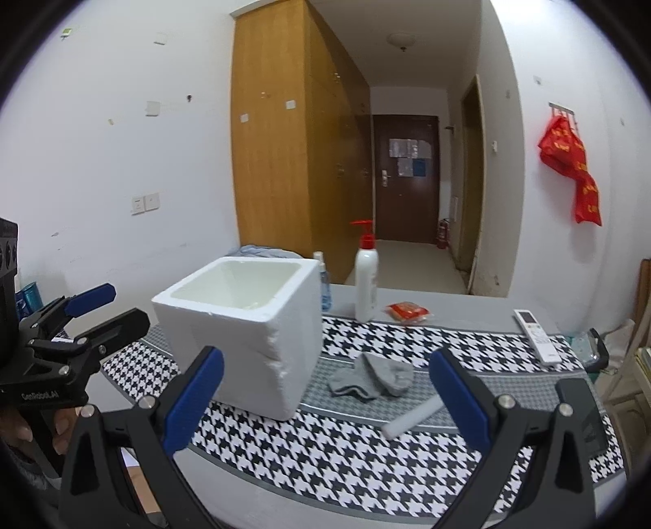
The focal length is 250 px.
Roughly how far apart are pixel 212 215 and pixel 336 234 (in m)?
1.03

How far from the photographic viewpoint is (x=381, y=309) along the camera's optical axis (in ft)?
1.76

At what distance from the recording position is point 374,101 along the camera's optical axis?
10.288 feet

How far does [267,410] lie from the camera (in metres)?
0.27

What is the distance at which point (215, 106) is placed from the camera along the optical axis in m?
1.26

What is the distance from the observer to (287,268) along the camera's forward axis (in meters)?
0.37

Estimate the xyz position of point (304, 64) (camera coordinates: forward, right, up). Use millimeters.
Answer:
(1144, -132, 1347)

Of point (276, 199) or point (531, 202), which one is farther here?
point (276, 199)

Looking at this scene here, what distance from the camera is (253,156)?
149.5 centimetres

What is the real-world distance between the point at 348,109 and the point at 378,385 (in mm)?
2571

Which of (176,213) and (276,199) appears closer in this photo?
(176,213)

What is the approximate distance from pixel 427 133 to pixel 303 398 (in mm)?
3927

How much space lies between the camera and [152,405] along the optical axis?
0.197 ft

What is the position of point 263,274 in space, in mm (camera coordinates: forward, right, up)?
(382, -97, 5)

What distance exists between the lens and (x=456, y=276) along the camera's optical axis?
250.0 centimetres

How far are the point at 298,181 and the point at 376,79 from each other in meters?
2.77

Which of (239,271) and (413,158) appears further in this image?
(413,158)

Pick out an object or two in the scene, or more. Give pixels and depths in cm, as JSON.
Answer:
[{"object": "white foam box", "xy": [244, 330], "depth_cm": 22.6}, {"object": "crumpled grey sock", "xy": [372, 379], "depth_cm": 34.2}, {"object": "houndstooth-patterned desk cloth", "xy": [407, 460], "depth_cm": 21.5}, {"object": "short white foam cylinder", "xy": [411, 417], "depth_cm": 26.2}, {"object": "white remote control", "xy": [533, 334], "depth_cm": 35.5}, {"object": "red packet", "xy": [408, 312], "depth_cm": 47.3}]
